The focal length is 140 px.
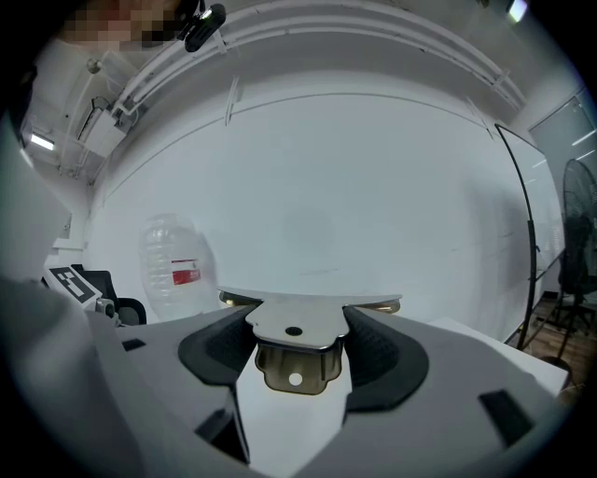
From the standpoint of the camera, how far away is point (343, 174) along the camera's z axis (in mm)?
638

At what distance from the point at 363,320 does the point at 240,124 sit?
1.155 m

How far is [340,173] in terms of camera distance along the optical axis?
640 mm

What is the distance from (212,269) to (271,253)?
348mm

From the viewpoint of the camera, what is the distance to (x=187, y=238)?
0.547m

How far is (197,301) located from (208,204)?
51.4 centimetres

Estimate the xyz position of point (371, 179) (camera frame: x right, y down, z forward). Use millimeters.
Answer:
(347, -287, 619)

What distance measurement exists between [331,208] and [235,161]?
61.2 centimetres

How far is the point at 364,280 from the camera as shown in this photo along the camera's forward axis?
0.574 m

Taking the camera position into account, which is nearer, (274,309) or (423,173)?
(274,309)

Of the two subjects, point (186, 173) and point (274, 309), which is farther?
point (186, 173)

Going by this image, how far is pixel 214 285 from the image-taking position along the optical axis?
65.1cm

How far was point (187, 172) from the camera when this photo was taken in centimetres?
76.9

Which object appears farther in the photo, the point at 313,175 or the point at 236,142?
the point at 236,142

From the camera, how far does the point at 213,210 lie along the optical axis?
70.0 centimetres

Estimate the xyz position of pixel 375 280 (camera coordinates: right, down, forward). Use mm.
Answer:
(330, 187, 567)

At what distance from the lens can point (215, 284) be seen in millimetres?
652

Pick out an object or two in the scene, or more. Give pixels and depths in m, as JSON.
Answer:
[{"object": "bracket", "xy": [297, 333], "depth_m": 0.065}]
